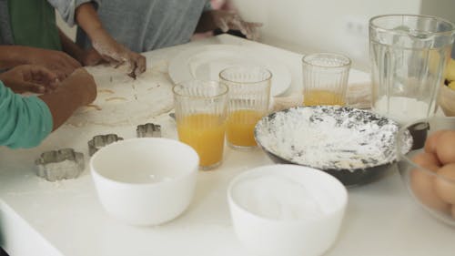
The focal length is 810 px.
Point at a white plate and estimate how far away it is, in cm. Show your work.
Location: (222, 60)
Edge pixels: (171, 60), (288, 70)
Apparent size = sqrt((288 - 171)**2 + (70 - 60)**2) = 117 px
Real size ~ 22.7 cm
Depth = focal length * real size / apparent size = 810 * 22.7 / 117 = 157.2 cm
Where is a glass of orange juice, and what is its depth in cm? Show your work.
Location: (202, 118)
Edge pixels: (196, 80), (210, 168)
Apparent size = sqrt((210 - 196)**2 + (168 - 80)**2) = 89 px
Real size ~ 12.5 cm
Depth = focal length * real size / apparent size = 810 * 12.5 / 89 = 113.8 cm
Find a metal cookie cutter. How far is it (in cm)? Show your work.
Location: (60, 164)
Edge pixels: (37, 167), (84, 162)
Apparent size = sqrt((84 - 37)**2 + (167 - 162)**2) = 47 px
Real size ~ 6.4 cm
Depth = focal length * real size / apparent size = 810 * 6.4 / 47 = 110.3 cm
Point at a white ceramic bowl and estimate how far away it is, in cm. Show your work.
Location: (145, 179)
Edge pixels: (94, 180), (196, 177)
Apparent size = sqrt((196 - 94)**2 + (180 - 177)**2) = 102 px
Real size ~ 13.0 cm
Depth = focal length * real size / apparent size = 810 * 13.0 / 102 = 103.2 cm
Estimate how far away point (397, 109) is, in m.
1.222
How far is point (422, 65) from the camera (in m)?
1.200
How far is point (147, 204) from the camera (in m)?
0.983
